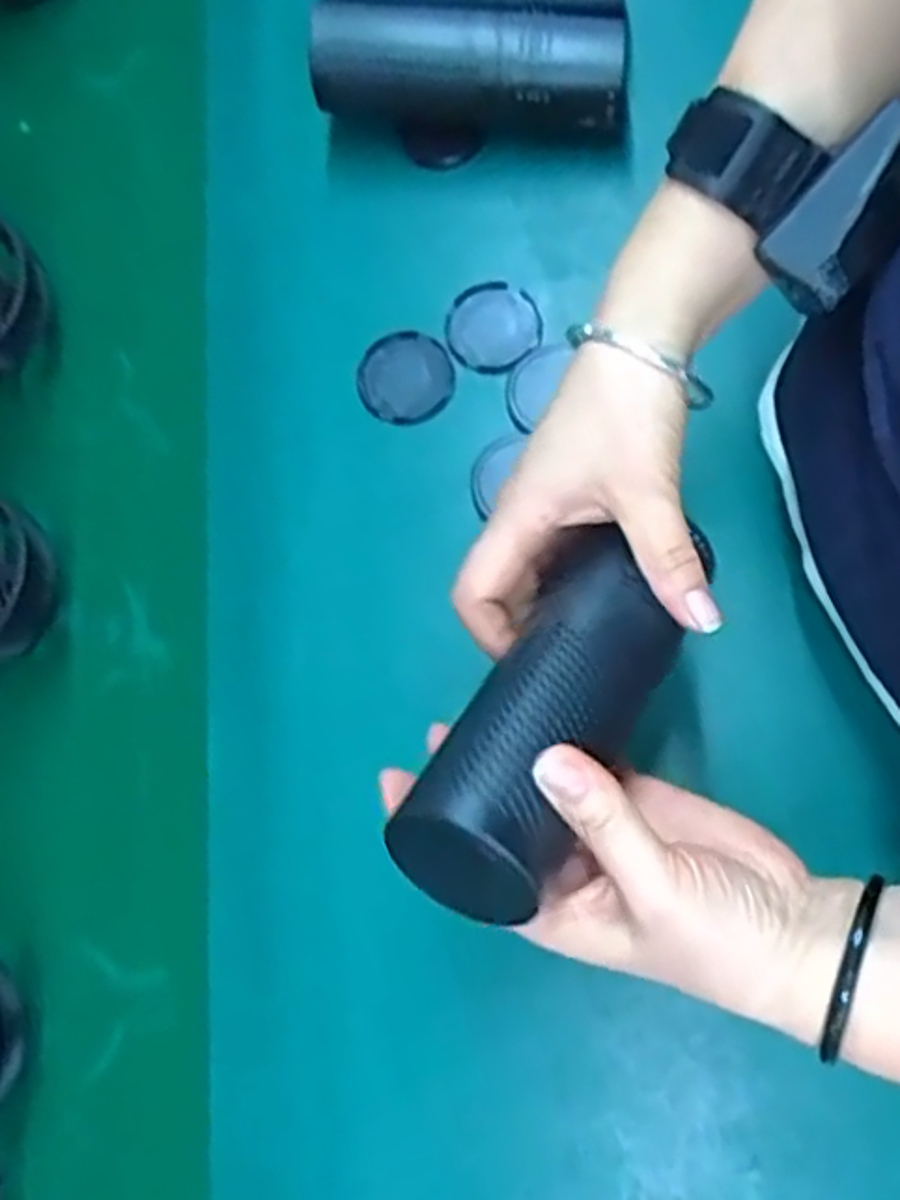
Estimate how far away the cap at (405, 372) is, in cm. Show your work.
Endpoints: (355, 378), (456, 378)
Actual span ~ 5.3 cm
Span in pixels = 456 - 355 = 101 px
Focal length ~ 1070 px
Depth = focal length * actual span / span in pixels = 1070 * 5.3 / 101 = 56.1 cm
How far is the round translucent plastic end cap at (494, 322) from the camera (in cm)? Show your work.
Endpoints: (444, 326), (543, 326)
Actual span ~ 5.2 cm
Span in pixels = 543 - 444 = 99 px
Depth = focal length * actual span / span in pixels = 1070 * 5.2 / 99 = 56.2 cm
